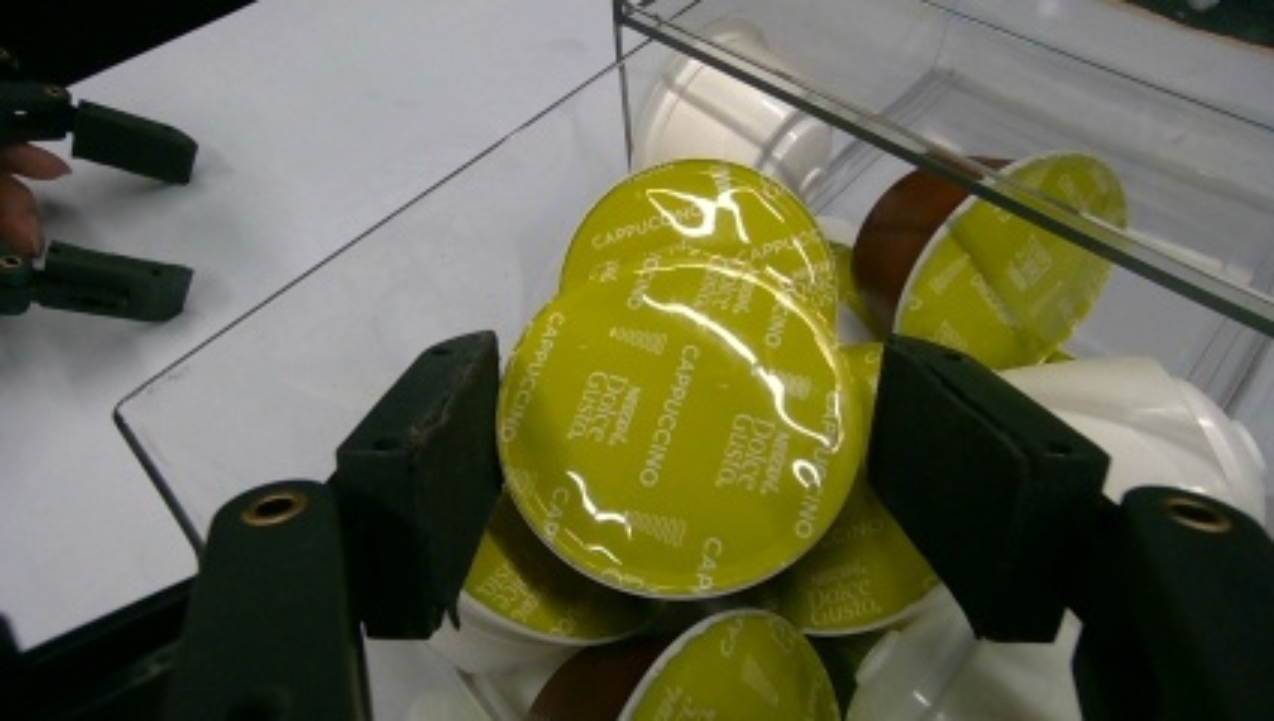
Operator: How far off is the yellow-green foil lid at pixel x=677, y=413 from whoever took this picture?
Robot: Close to 8.3 cm.
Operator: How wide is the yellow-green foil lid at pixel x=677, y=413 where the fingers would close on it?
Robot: Looks like 4.6 cm.
